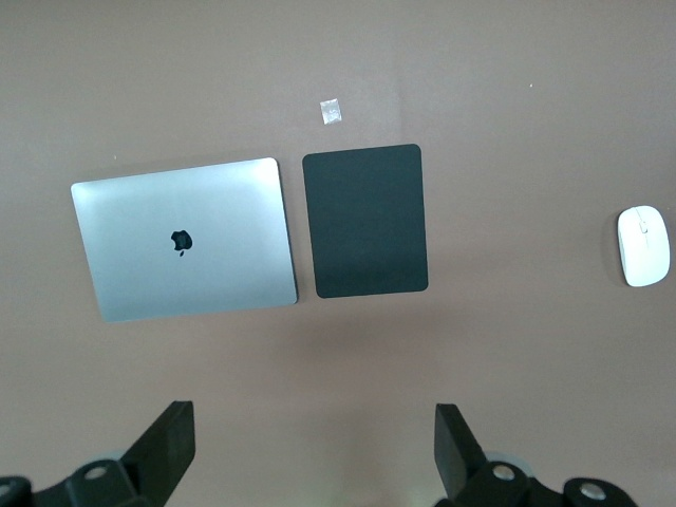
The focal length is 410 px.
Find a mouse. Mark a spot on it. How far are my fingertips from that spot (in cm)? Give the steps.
Where the fingertips would meet: pixel (315, 412), depth ≈ 16.4 cm
Mouse: pixel (641, 229), depth ≈ 55.0 cm
Forward = object depth - fingertip depth = 55.0 - 16.4 = 38.6 cm
Right of the fingertips ≈ 41.7 cm
Down from the fingertips ≈ -10.1 cm
Straight-line distance = √(forward² + right² + down²) = √(38.6² + 41.7² + (-10.1)²) = 57.7 cm
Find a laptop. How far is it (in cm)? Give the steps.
Location: (184, 242)
Opposite edges: (87, 256), (286, 230)
Size in the image = √((286 - 87)² + (256 - 230)²) = 201 px
Physical size ≈ 30.4 cm
Distance = focal length · physical size / size in the image = 410 · 30.4 / 201 = 62.0 cm
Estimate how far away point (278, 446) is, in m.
0.662
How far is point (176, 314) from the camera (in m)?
0.616
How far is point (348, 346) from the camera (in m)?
0.620
